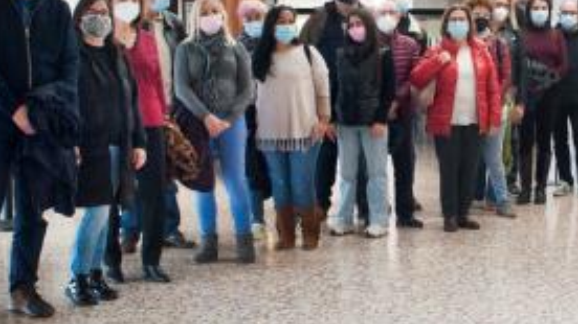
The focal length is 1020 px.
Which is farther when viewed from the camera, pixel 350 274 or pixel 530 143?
pixel 530 143

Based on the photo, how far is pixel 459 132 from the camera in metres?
6.97

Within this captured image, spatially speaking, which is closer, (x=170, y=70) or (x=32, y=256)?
(x=32, y=256)

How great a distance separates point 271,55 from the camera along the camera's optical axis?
244 inches

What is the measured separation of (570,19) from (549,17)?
1.19 ft

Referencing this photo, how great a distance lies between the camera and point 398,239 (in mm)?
6747

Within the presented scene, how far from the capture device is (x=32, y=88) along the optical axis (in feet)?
15.2

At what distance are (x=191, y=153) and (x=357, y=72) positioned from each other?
129 cm

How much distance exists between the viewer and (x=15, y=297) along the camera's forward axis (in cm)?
497

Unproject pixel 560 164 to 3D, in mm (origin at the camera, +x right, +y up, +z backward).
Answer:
(2355, -26, -8729)

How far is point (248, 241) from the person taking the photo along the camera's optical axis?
607cm

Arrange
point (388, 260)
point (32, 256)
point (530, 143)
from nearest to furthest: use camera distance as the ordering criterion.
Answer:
point (32, 256), point (388, 260), point (530, 143)

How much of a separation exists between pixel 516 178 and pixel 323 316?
448 centimetres

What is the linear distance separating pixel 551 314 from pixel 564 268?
1065 mm

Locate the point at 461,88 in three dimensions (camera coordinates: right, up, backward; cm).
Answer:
(118, 50, -694)

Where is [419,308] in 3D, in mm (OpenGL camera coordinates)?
(620, -691, -4852)

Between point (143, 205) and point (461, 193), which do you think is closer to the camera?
point (143, 205)

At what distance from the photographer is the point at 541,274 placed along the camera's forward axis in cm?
551

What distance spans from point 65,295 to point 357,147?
2.22 m

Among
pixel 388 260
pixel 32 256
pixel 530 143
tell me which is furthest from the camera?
pixel 530 143

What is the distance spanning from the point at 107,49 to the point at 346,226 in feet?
8.10

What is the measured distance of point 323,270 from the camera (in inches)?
228

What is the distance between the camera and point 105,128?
496 cm
